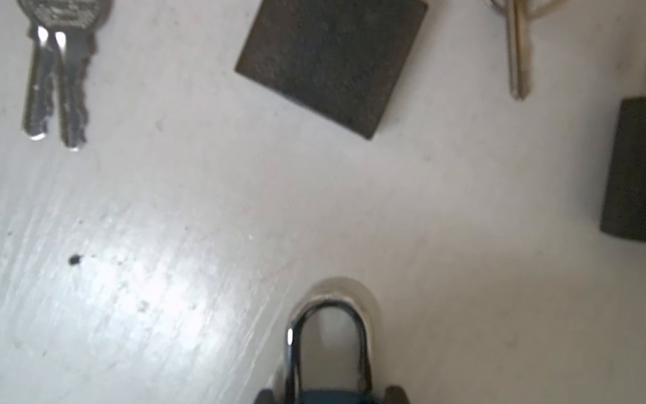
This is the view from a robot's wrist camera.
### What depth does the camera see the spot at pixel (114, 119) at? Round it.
9 cm

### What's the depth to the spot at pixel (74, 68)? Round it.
9 cm

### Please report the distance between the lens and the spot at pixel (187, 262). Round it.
10 cm

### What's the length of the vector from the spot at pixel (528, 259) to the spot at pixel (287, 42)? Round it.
7 cm

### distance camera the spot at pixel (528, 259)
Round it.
9 cm

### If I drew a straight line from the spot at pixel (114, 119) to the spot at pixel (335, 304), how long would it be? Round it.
7 cm

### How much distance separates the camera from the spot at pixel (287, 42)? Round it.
8 cm

